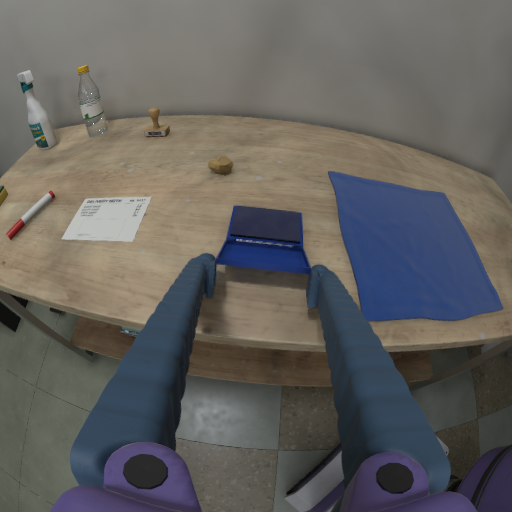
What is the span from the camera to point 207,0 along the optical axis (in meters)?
0.390

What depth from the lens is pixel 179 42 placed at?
0.482 m

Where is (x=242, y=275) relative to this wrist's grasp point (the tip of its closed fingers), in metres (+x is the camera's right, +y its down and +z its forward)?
(-0.025, -0.002, 0.030)

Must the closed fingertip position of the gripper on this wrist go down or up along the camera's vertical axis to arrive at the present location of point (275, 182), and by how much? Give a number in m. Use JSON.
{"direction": "up", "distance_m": 0.165}

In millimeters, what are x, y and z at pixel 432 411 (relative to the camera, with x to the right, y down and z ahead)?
(909, 801, 918)

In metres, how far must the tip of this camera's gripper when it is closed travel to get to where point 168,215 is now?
0.197

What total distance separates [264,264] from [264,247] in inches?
2.76

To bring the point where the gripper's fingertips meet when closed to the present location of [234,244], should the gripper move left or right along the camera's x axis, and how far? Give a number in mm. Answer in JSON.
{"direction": "left", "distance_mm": 37}

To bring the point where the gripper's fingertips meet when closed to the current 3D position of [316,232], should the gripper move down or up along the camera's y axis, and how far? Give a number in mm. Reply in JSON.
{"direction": "up", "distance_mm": 64}

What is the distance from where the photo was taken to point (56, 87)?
0.536 metres

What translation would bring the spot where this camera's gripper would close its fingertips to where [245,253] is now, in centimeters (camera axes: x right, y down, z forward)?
(-2.1, -3.1, 2.7)

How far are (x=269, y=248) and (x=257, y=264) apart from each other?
71 millimetres

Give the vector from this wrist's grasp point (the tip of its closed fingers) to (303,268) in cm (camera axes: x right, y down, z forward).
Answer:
(4.7, -1.4, -1.3)

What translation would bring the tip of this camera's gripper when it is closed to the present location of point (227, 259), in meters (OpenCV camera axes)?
(-0.040, -0.024, -0.013)

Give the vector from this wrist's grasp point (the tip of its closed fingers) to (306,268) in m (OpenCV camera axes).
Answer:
(0.051, -0.014, -0.013)

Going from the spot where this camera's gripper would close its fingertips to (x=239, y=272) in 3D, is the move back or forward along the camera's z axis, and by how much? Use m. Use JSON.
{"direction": "forward", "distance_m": 0.032}

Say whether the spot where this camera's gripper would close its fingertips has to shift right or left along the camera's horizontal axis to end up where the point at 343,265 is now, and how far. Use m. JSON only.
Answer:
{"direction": "right", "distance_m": 0.118}

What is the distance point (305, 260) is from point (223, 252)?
105 millimetres

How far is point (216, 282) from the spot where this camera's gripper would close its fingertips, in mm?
61

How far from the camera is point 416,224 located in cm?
41.7
